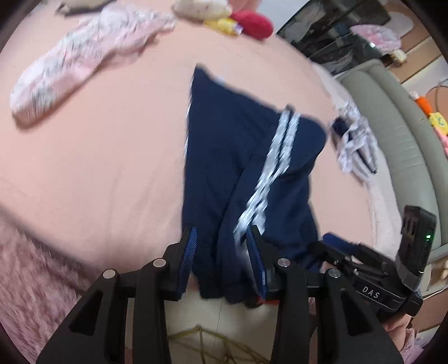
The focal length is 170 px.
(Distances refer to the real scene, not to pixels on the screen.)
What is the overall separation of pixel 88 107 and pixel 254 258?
190 millimetres

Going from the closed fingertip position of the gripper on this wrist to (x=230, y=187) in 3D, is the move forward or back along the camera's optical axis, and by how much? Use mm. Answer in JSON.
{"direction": "forward", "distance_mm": 31}

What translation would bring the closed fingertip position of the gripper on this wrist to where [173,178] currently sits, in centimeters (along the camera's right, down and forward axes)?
(-3.9, -4.0, 1.2)

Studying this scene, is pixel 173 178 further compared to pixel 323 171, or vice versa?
pixel 323 171

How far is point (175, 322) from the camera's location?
9.8 cm

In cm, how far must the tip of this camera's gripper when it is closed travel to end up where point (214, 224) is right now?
1.1

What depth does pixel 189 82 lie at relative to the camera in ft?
0.658

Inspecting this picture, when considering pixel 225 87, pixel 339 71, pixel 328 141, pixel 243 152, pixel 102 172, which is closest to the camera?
pixel 102 172

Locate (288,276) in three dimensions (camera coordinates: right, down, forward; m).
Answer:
(0.028, 0.038, 0.061)

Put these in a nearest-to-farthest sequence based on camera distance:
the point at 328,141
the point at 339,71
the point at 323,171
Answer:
the point at 323,171 → the point at 328,141 → the point at 339,71

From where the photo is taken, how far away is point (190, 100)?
18.8 cm

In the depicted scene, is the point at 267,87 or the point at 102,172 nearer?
the point at 102,172

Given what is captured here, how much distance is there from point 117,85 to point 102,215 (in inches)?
5.66

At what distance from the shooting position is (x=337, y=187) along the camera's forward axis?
0.315 m

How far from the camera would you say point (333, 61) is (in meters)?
1.418

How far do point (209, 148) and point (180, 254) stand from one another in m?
0.117

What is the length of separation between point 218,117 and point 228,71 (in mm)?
141

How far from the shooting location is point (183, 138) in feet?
0.531

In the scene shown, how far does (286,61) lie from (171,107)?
62.9 cm

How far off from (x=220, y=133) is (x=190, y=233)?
12.4cm

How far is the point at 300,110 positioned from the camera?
35.5 centimetres

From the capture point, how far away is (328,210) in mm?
263

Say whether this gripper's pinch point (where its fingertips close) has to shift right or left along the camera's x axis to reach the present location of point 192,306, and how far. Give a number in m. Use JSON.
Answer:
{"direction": "left", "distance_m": 0.022}

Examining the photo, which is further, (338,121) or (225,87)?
(338,121)

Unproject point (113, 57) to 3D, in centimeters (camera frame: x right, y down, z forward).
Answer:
(-13.4, -16.1, 14.2)

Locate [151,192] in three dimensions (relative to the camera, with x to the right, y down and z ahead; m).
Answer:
(-0.054, 0.005, 0.129)

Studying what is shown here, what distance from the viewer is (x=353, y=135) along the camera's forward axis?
1.130ft
